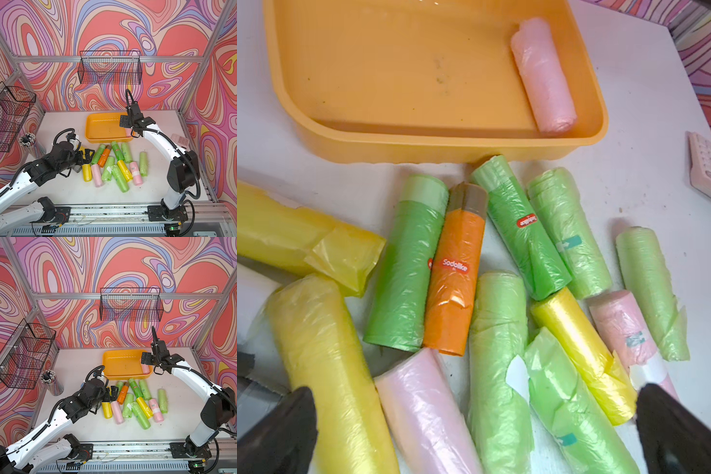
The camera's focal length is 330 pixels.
The loose rolls at x=499, y=328, left of the hand or right of it? Answer in a sentence.
Measured against the claw, the loose rolls at x=499, y=328 lie right.
Along the gripper's pointing direction, how far is the fingertip plane from the loose rolls at x=499, y=328? (Unit: cm) No need to be exact. Answer in a sentence.
In the gripper's forward direction, the gap from the tips to the loose rolls at x=499, y=328 measures 15cm.
